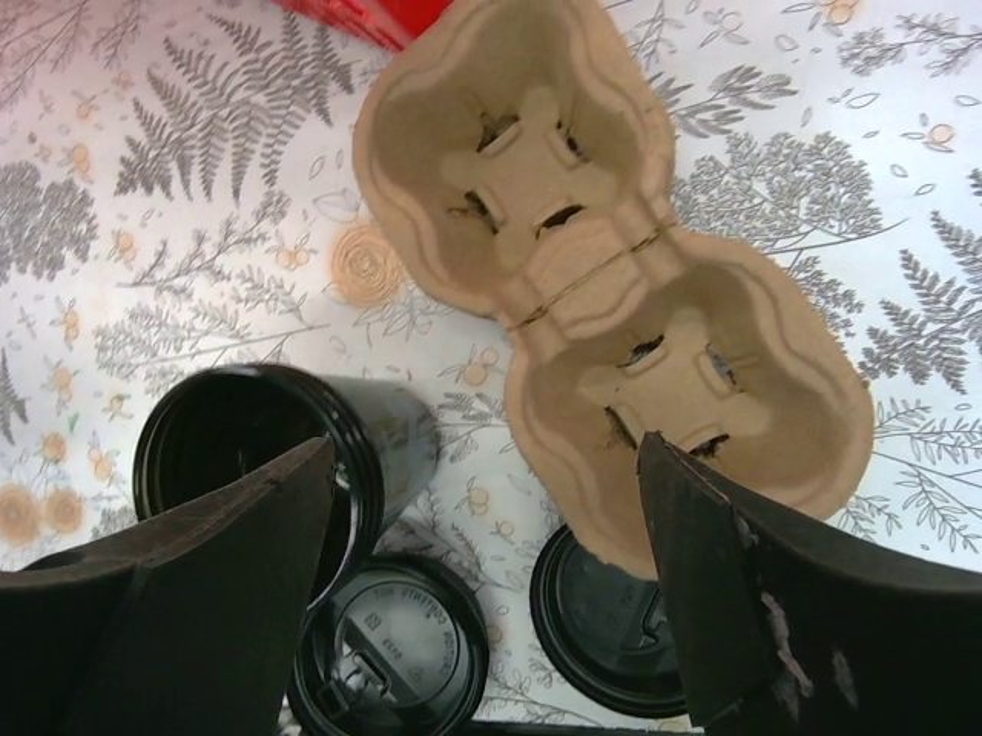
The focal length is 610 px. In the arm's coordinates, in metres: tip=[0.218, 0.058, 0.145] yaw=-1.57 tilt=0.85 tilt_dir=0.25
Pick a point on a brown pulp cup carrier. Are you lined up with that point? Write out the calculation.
Brown pulp cup carrier: at (516, 137)
Spot straight below the gripper: (540, 419)
Error right in the picture: about -0.018 m
Error up in the picture: about 0.111 m
Picture right, in the arm's axes = (cos(yaw), sin(yaw)) = (cos(-1.57), sin(-1.57)) = (0.001, -1.000)
Picture up, in the arm's axes = (-sin(yaw), cos(yaw)) = (1.000, 0.001)
Move = error right * picture right + error up * picture up = -0.018 * (0.001, -1.000) + 0.111 * (1.000, 0.001) = (0.111, 0.018) m
New position = tip + move = (0.218, 0.058) + (0.111, 0.018) = (0.329, 0.076) m
Length of the move = sqrt(0.111^2 + 0.018^2) = 0.112 m
Lined up (within 0.02 m)? 0.112 >= 0.02, so no
